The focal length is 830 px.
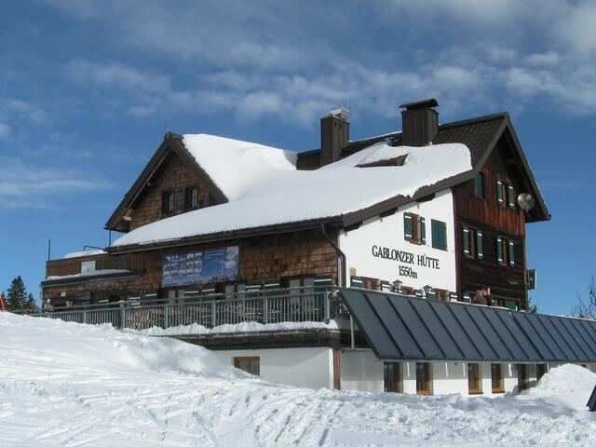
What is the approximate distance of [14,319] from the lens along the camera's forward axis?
2272 cm

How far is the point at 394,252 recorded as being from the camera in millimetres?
26078

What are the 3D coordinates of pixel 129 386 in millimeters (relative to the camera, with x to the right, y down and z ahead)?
(-3126, 3022, 15492)

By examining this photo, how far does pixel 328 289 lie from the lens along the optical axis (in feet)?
70.7

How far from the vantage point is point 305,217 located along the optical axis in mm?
23609

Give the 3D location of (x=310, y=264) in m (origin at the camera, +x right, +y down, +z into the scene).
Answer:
(0.37, 1.19, 24.47)

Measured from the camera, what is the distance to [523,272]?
34.9 meters

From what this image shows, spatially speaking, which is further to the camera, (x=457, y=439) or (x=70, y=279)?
(x=70, y=279)

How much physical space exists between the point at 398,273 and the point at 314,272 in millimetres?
3281

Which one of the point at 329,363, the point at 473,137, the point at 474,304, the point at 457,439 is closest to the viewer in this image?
the point at 457,439

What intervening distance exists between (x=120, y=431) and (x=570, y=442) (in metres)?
6.27

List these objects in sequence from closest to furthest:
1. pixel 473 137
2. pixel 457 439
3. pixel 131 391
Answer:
pixel 457 439 → pixel 131 391 → pixel 473 137

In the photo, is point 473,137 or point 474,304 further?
point 473,137

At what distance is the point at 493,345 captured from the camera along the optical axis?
25156 mm

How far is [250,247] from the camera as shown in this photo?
26188mm

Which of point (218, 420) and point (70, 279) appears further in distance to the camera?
point (70, 279)

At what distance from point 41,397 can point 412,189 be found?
49.3 feet

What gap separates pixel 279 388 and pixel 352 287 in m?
6.51

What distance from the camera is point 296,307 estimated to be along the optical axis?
22.4 meters

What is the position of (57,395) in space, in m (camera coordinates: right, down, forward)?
(-3.98, 2.84, 13.76)

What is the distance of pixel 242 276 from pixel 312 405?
40.4 feet

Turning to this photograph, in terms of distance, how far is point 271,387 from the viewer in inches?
674

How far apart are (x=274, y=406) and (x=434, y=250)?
50.4 feet
